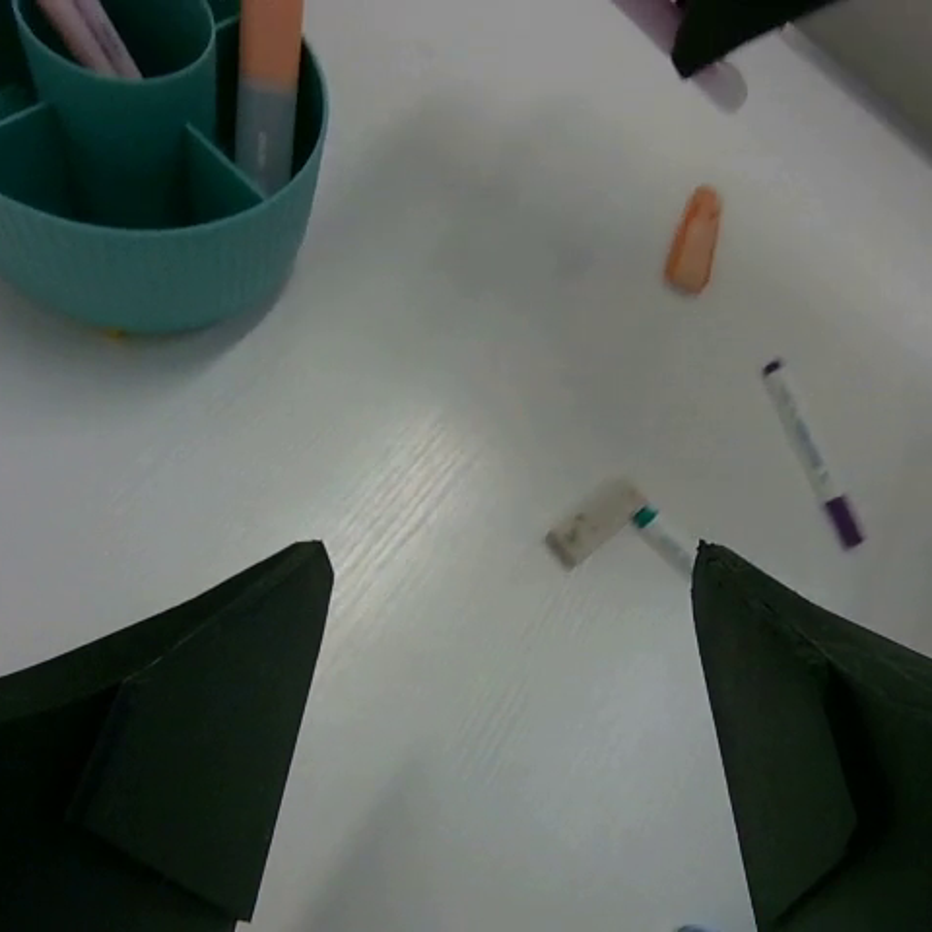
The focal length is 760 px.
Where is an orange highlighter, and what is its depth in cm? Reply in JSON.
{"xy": [272, 125], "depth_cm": 31.8}
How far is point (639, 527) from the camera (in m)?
0.40
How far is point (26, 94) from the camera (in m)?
0.33
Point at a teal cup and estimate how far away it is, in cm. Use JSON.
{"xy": [123, 125], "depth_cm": 27.0}
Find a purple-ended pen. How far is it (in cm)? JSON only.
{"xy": [837, 509], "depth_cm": 45.4}
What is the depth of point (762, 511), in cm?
43.9
